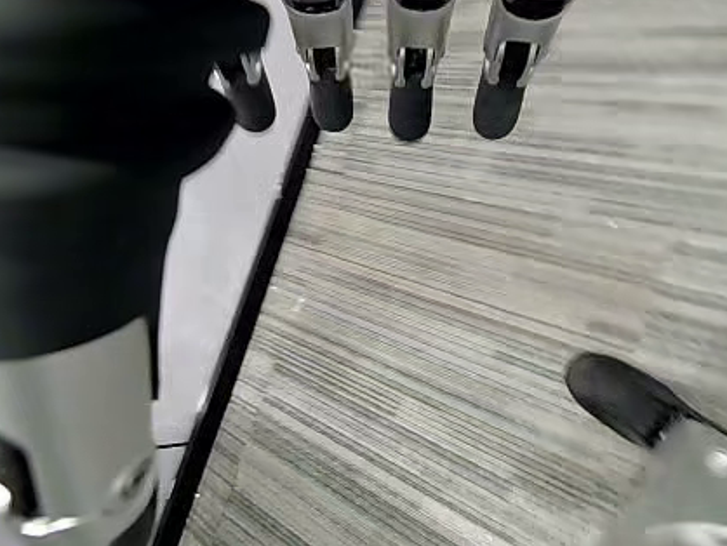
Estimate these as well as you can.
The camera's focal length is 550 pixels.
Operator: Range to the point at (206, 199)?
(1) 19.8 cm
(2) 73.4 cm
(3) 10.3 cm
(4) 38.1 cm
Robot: (2)
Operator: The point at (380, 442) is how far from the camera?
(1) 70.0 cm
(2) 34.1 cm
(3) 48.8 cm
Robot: (1)
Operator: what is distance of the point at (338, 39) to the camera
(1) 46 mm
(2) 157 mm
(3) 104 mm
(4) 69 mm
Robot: (2)
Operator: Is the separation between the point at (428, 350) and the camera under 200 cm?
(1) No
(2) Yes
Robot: (2)
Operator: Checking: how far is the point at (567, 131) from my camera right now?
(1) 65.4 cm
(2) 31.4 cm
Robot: (1)
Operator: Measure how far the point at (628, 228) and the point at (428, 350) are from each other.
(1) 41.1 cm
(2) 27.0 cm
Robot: (2)
